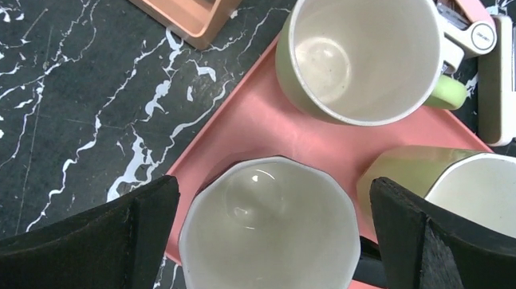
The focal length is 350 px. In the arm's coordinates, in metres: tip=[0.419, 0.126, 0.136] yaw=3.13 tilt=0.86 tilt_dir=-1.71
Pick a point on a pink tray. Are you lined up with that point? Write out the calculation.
Pink tray: pixel (258, 127)
Spot straight below the gripper: (255, 164)
Error right in the image: about 0.003 m
Error up in the image: about 0.027 m
Image right, in the arm's axes = (cos(yaw), sin(yaw)) = (cos(3.13), sin(3.13)) = (-1.000, 0.012)
Image up, in the arm's axes = (-sin(yaw), cos(yaw)) = (-0.012, -1.000)
Move = error right * image right + error up * image up = 0.003 * (-1.000, 0.012) + 0.027 * (-0.012, -1.000) = (-0.003, -0.027) m
New position = tip + move = (0.419, 0.126) + (-0.003, -0.027) = (0.416, 0.099) m
Length of the move = sqrt((-0.003)^2 + (-0.027)^2) = 0.027 m
Lined up (within 0.02 m)? 0.027 >= 0.02, so no
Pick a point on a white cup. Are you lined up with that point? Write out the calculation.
White cup: pixel (269, 236)
Spot straight below the gripper: (255, 164)
Error right in the image: about 0.008 m
Error up in the image: about -0.049 m
Image right, in the arm's axes = (cos(yaw), sin(yaw)) = (cos(3.13), sin(3.13)) = (-1.000, 0.012)
Image up, in the arm's axes = (-sin(yaw), cos(yaw)) = (-0.012, -1.000)
Move = error right * image right + error up * image up = 0.008 * (-1.000, 0.012) + (-0.049) * (-0.012, -1.000) = (-0.007, 0.049) m
New position = tip + move = (0.419, 0.126) + (-0.007, 0.049) = (0.412, 0.175) m
Length of the move = sqrt((-0.007)^2 + 0.049^2) = 0.049 m
Lined up (within 0.02 m)? 0.049 >= 0.02, so no
